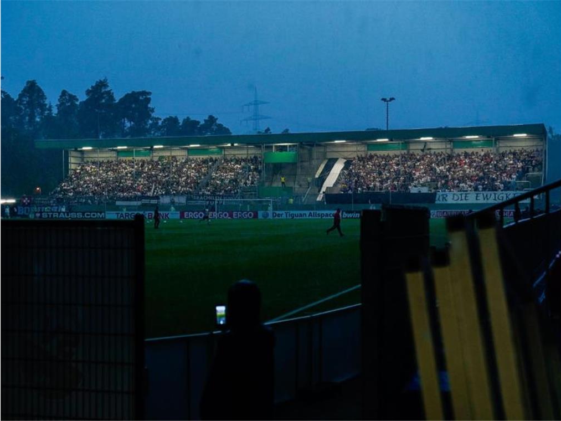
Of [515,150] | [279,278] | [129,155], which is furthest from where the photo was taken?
[129,155]

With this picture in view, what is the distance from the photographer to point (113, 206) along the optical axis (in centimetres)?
5587

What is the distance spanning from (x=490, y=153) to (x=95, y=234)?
59.3m

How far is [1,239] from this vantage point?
4.14m

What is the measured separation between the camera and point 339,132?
205 ft

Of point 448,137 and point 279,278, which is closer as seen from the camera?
point 279,278

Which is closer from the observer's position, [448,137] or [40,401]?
[40,401]

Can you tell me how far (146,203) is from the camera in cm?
5890

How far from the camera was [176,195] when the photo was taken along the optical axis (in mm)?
60173

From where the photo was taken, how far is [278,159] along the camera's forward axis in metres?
63.5

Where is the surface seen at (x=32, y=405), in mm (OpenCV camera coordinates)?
(-1432, 1129, 4116)

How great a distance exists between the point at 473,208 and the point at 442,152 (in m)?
14.3

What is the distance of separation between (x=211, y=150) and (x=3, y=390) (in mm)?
67145

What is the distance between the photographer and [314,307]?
13.1 m

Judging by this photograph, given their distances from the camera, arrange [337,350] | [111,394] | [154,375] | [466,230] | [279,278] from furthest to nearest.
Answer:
[279,278]
[337,350]
[154,375]
[111,394]
[466,230]

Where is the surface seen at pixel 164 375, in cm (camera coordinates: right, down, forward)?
(-99, 141, 606)

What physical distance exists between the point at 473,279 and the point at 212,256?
19689 mm

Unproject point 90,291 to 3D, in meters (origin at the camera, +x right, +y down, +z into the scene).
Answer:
(-1.07, 0.45, 4.01)

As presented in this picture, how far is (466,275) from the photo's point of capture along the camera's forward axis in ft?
11.1

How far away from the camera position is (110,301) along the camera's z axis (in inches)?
156

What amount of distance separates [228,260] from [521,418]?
18.3 meters

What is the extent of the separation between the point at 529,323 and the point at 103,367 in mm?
2270

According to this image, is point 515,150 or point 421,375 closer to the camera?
point 421,375
